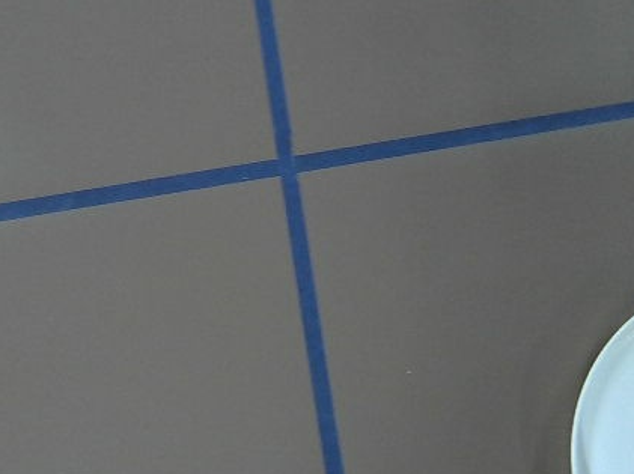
Can you tell how far the plate @ 633,459 is from the camera?
Roughly 37.7 centimetres.
Can you tell how far the spot at pixel 42,303 is from the camera?
Roughly 42.8 centimetres.
Can you tell how far the spot at pixel 384,396 is from the camera?
Roughly 40.9 centimetres.
Can you tell how far the spot at pixel 585,152 is from the camera?
Roughly 41.6 centimetres.
Can you tell how far the spot at pixel 371,277 is from the camera?
Roughly 41.6 centimetres.
Can you tell how far the spot at pixel 223,265 is from the camera?
Roughly 42.4 centimetres.
dist the spot at pixel 42,303 to the plate @ 633,459?
That's roughly 33.5 centimetres.
